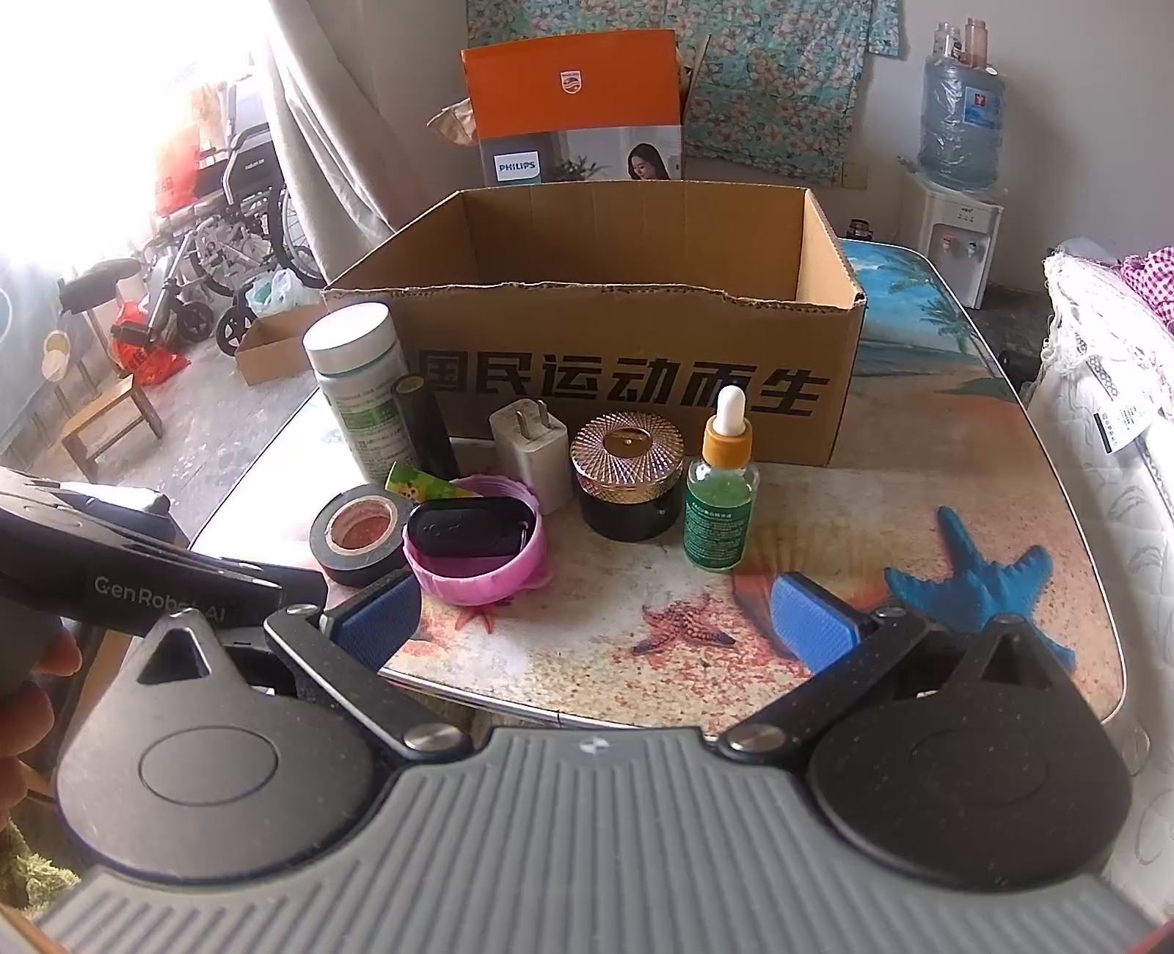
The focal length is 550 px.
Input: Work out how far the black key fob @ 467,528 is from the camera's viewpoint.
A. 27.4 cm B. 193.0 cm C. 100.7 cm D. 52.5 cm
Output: A
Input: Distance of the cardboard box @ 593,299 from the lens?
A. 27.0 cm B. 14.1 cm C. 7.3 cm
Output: A
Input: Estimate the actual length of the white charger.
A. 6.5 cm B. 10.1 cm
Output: A
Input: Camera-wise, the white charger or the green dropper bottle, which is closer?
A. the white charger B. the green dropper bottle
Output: B
